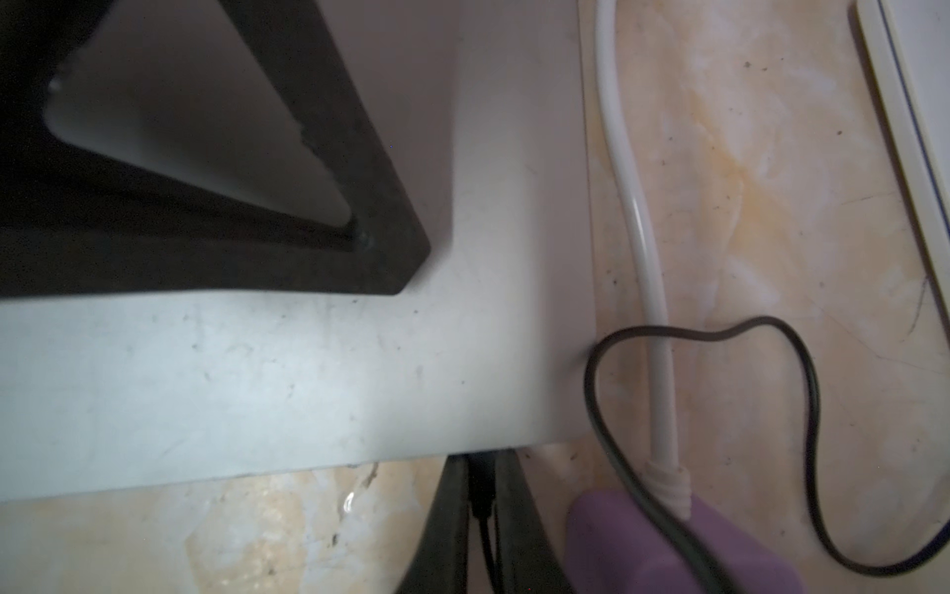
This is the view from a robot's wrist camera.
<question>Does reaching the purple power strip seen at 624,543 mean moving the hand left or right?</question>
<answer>To reach the purple power strip seen at 624,543, the hand has to go right.</answer>
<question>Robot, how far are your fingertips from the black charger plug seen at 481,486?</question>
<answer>The gap between the jaw tips and the black charger plug seen at 481,486 is about 0.003 m.</answer>
